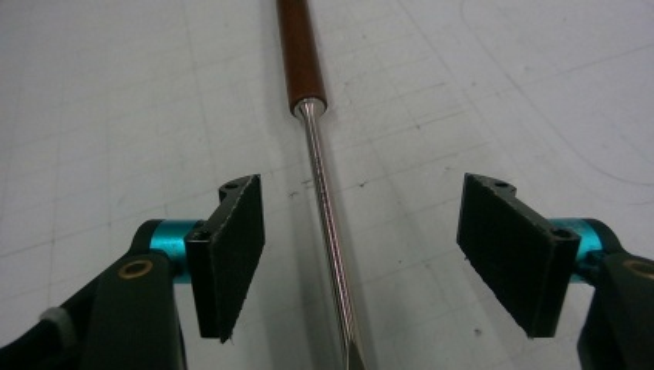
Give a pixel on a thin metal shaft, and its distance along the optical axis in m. [329, 216], 0.135 m
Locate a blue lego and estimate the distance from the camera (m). not in this picture
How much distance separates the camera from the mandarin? mandarin not found
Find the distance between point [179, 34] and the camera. 0.197 m
